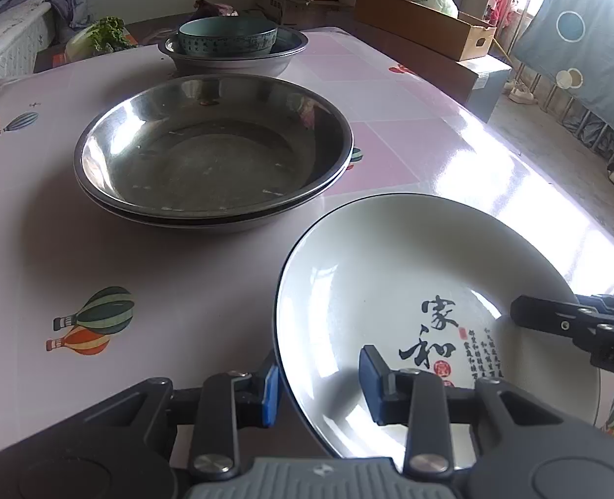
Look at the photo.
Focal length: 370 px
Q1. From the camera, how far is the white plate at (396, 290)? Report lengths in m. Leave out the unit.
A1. 0.197

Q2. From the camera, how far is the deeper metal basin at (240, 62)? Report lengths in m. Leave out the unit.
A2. 0.319

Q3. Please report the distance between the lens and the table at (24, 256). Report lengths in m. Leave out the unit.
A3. 0.194

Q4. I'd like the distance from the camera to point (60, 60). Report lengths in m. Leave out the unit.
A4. 0.563

